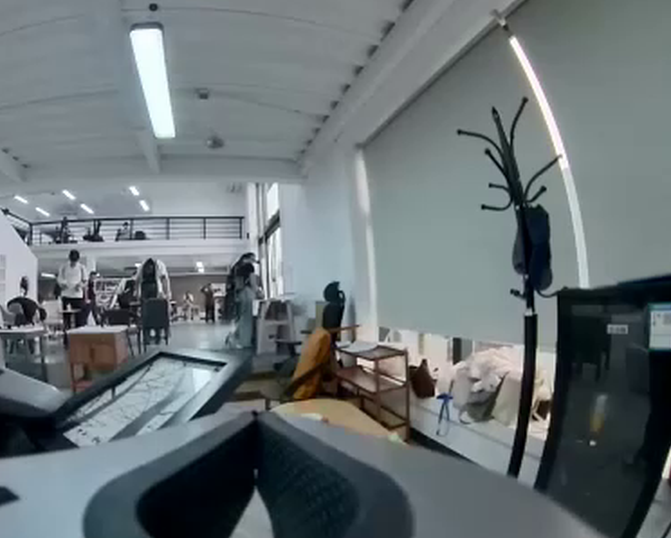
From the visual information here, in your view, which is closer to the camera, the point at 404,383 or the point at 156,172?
the point at 404,383

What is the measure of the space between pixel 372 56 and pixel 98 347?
3.010 m

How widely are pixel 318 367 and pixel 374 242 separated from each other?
1099mm

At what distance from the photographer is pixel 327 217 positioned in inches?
97.36

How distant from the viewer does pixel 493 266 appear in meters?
1.274

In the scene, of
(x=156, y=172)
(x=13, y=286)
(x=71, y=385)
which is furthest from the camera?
(x=13, y=286)

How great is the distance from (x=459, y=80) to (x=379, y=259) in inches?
49.00

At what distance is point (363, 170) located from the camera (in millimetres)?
2219

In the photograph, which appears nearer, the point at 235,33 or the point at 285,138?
the point at 235,33

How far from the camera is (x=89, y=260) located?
2873mm

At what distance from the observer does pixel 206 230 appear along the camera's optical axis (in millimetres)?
3594

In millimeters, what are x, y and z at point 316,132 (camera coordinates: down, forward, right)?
(-1275, 2431, -133)

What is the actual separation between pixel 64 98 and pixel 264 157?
6.345ft

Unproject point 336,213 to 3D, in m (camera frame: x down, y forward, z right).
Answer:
(-0.465, 2.320, 0.016)

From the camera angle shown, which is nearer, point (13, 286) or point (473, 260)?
point (473, 260)

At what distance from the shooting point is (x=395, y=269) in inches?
75.52

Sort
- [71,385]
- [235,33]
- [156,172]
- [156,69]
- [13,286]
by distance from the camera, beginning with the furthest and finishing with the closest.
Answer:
1. [13,286]
2. [156,172]
3. [71,385]
4. [235,33]
5. [156,69]

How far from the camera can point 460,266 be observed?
4.748 feet

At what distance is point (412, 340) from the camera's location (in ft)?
6.561

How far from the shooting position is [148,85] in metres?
1.134

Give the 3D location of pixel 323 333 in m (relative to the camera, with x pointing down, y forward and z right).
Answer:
(0.350, 1.478, -0.057)

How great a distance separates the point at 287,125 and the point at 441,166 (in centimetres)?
141.9

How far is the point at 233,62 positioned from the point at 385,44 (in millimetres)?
950
